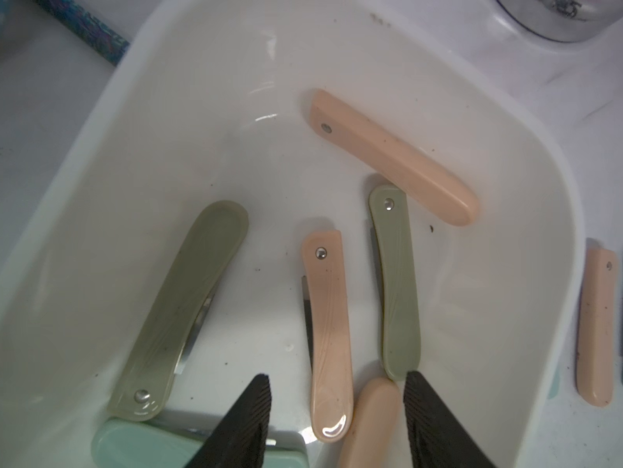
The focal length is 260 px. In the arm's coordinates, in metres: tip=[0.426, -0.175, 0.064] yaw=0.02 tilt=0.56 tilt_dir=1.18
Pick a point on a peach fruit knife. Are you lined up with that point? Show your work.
Peach fruit knife: at (327, 336)
Going straight down, the gripper lands at: (310, 347)
Error right in the picture ≈ 0.009 m
Error up in the picture ≈ 0.004 m
Picture right, in the arm's axes = (cos(yaw), sin(yaw)) = (cos(0.02), sin(0.02)) = (1.000, 0.020)
Picture up, in the arm's axes = (-sin(yaw), cos(yaw)) = (-0.020, 1.000)
Move = error right · picture right + error up · picture up = 0.009 · (1.000, 0.020) + 0.004 · (-0.020, 1.000) = (0.009, 0.004) m
Target = tip + move = (0.426, -0.175) + (0.009, 0.004) = (0.435, -0.171) m
Length of the move = √(0.009² + 0.004²) = 0.010 m
Lined up (within 0.02 m)? 0.010 < 0.02, so yes
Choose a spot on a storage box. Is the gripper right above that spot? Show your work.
Storage box: at (539, 202)
Going straight down, the gripper lands at: (310, 347)
Error right in the picture ≈ 0.088 m
Error up in the picture ≈ 0.063 m
Picture right, in the arm's axes = (cos(yaw), sin(yaw)) = (cos(0.02), sin(0.02)) = (1.000, 0.020)
Picture up, in the arm's axes = (-sin(yaw), cos(yaw)) = (-0.020, 1.000)
Move = error right · picture right + error up · picture up = 0.088 · (1.000, 0.020) + 0.063 · (-0.020, 1.000) = (0.087, 0.065) m
Target = tip + move = (0.426, -0.175) + (0.087, 0.065) = (0.513, -0.110) m
Length of the move = √(0.087² + 0.065²) = 0.109 m
Lined up (within 0.02 m)? 0.109 ≥ 0.02, so no
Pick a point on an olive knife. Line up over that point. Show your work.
Olive knife: at (396, 283)
Going straight down, the gripper lands at: (310, 347)
Error right in the picture ≈ 0.046 m
Error up in the picture ≈ 0.028 m
Picture right, in the arm's axes = (cos(yaw), sin(yaw)) = (cos(0.02), sin(0.02)) = (1.000, 0.020)
Picture up, in the arm's axes = (-sin(yaw), cos(yaw)) = (-0.020, 1.000)
Move = error right · picture right + error up · picture up = 0.046 · (1.000, 0.020) + 0.028 · (-0.020, 1.000) = (0.045, 0.029) m
Target = tip + move = (0.426, -0.175) + (0.045, 0.029) = (0.471, -0.146) m
Length of the move = √(0.045² + 0.029²) = 0.054 m
Lined up before moving (within 0.02 m)? 0.054 ≥ 0.02, so no
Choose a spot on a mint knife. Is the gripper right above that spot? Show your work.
Mint knife: at (134, 444)
Going straight down, the gripper lands at: (310, 347)
Error right in the picture ≈ -0.076 m
Error up in the picture ≈ -0.031 m
Picture right, in the arm's axes = (cos(yaw), sin(yaw)) = (cos(0.02), sin(0.02)) = (1.000, 0.020)
Picture up, in the arm's axes = (-sin(yaw), cos(yaw)) = (-0.020, 1.000)
Move = error right · picture right + error up · picture up = -0.076 · (1.000, 0.020) + (-0.031) · (-0.020, 1.000) = (-0.075, -0.033) m
Target = tip + move = (0.426, -0.175) + (-0.075, -0.033) = (0.351, -0.208) m
Length of the move = √((-0.075)² + (-0.033)²) = 0.082 m
Lined up (within 0.02 m)? 0.082 ≥ 0.02, so no
